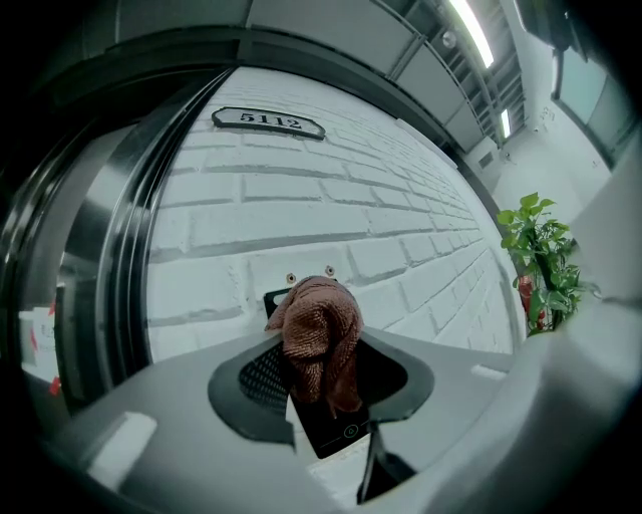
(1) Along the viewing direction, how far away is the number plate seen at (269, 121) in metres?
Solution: 0.260 m or so.
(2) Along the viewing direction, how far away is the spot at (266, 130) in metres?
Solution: 0.253 m or so.
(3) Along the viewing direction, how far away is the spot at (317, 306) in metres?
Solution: 0.085 m or so.
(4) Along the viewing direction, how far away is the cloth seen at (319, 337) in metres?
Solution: 0.083 m or so.
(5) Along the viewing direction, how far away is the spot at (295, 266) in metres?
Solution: 0.163 m or so.
